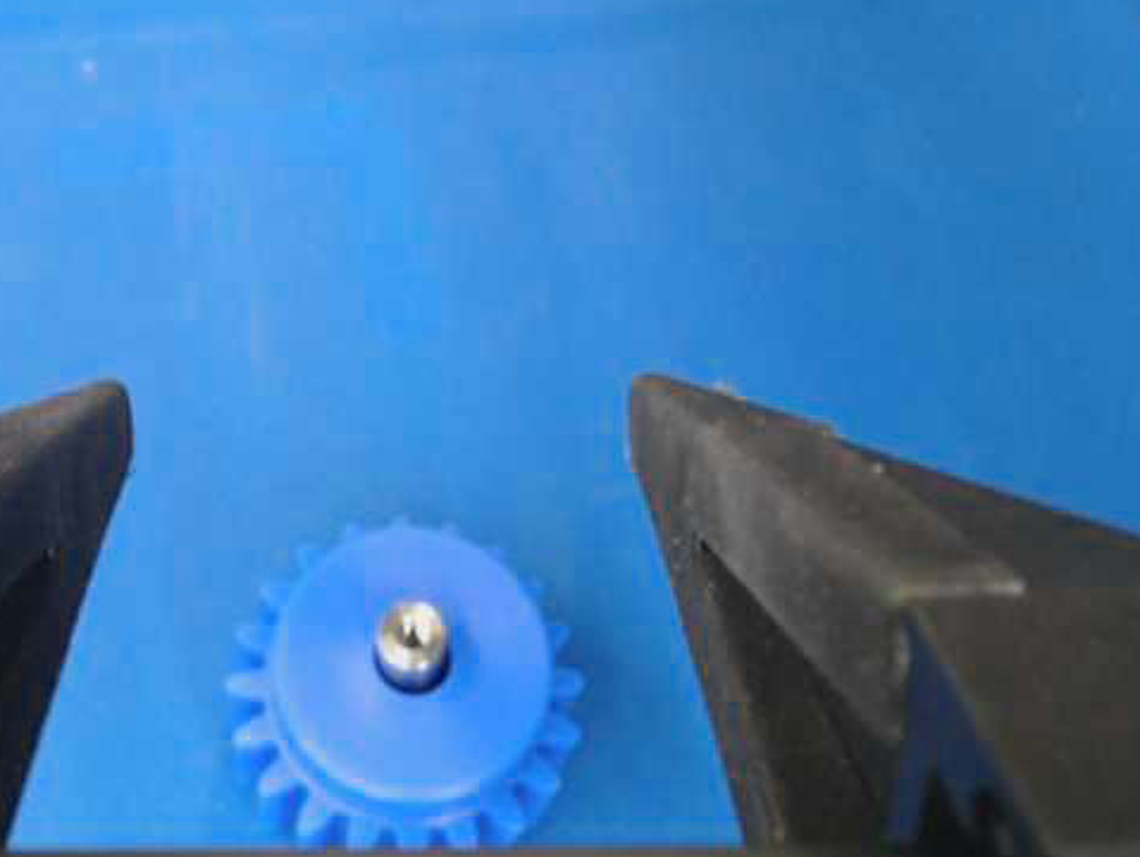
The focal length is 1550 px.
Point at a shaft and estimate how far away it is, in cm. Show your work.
Position in the image: (409, 643)
Endpoints: (412, 600), (412, 693)
Apparent size = 693 - 600 = 93 px
True size ~ 1.5 cm
Depth = focal length * true size / apparent size = 1550 * 1.5 / 93 = 25.0 cm
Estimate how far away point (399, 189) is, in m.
0.367
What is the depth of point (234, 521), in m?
0.320
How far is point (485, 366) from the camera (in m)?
0.343
